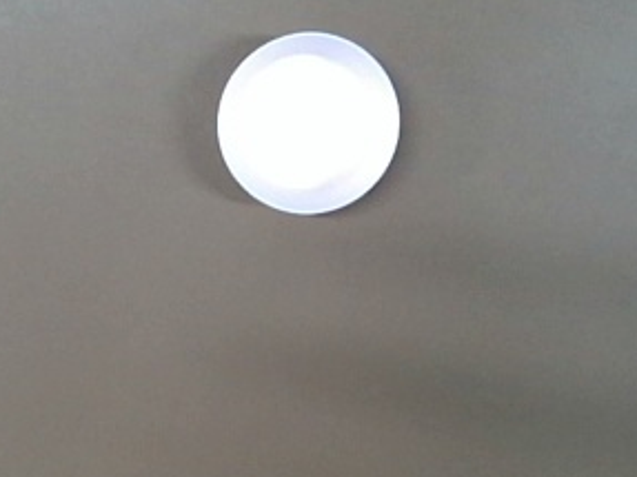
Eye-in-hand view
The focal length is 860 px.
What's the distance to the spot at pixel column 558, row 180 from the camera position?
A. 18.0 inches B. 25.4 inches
B

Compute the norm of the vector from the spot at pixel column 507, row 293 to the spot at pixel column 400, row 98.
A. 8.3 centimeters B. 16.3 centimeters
B

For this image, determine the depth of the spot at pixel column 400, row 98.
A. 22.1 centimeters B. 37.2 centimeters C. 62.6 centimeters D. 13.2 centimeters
C

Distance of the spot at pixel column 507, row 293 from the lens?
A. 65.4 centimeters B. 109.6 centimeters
A

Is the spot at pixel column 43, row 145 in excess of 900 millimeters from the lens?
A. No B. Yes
A

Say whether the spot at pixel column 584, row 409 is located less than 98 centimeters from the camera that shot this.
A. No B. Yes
B

